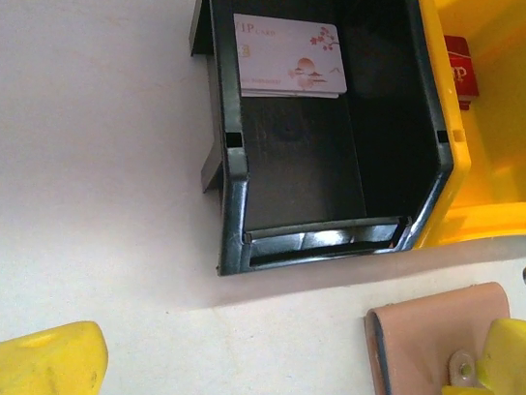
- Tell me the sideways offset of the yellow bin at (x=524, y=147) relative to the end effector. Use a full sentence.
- Compared with the fingertips, the yellow bin at (x=524, y=147) sits off to the side by 0.173m right.
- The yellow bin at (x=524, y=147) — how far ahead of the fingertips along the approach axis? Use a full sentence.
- Along where the gripper points, the separation between its tips and the yellow bin at (x=524, y=147) is 0.202m.
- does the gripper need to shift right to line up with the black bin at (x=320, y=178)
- Yep
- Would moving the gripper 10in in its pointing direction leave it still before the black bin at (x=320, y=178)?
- Nope
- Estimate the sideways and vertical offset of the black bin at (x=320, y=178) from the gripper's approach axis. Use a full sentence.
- To line the gripper up with the black bin at (x=320, y=178) in its own frame, it should move 0.019m right and 0.027m down.
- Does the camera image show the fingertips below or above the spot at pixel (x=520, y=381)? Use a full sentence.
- In the camera image, the fingertips are above the spot at pixel (x=520, y=381).
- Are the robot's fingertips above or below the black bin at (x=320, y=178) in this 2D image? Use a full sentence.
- The robot's fingertips appear below the black bin at (x=320, y=178) in the 2D image.
